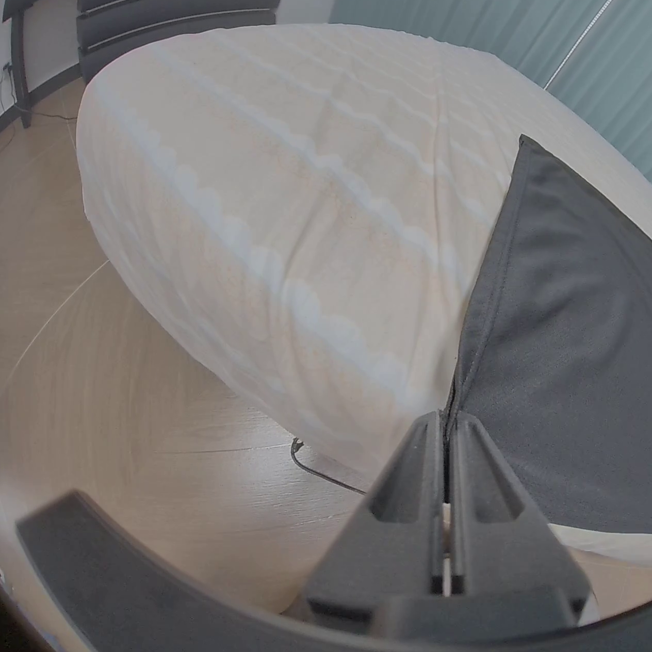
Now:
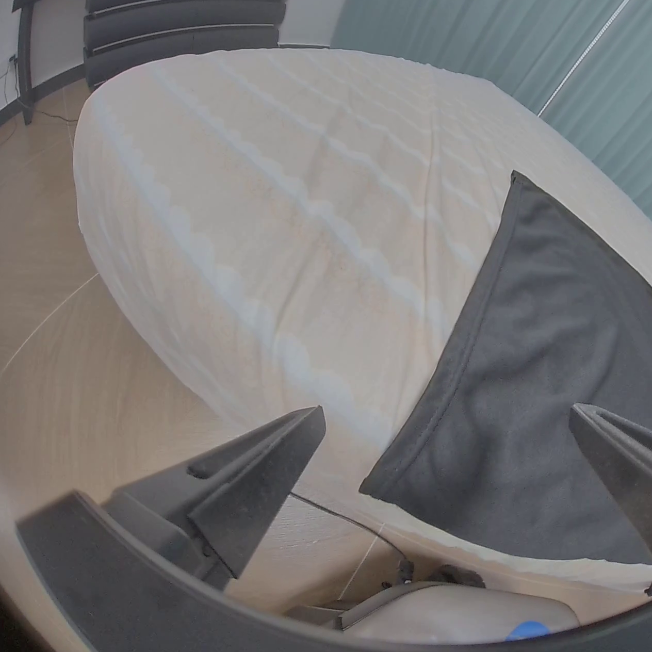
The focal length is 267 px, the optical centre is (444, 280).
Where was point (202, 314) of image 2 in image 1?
[208, 264]
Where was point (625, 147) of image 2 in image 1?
[633, 120]
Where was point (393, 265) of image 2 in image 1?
[405, 215]
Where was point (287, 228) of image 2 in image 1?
[295, 180]
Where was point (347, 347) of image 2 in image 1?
[359, 293]
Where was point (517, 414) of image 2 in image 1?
[538, 365]
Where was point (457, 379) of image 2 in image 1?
[475, 326]
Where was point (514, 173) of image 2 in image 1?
[522, 137]
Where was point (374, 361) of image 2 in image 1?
[388, 306]
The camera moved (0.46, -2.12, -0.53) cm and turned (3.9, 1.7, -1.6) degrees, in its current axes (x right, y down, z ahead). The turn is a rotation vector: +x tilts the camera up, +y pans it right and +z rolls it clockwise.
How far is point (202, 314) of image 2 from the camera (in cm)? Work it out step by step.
Match in image 1: (208, 264)
Lens distortion: too large to triangulate
Depth by eye: about 10.6 cm
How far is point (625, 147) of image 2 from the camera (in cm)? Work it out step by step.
Match in image 1: (633, 120)
Lens distortion: too large to triangulate
Depth by eye: about 126.9 cm
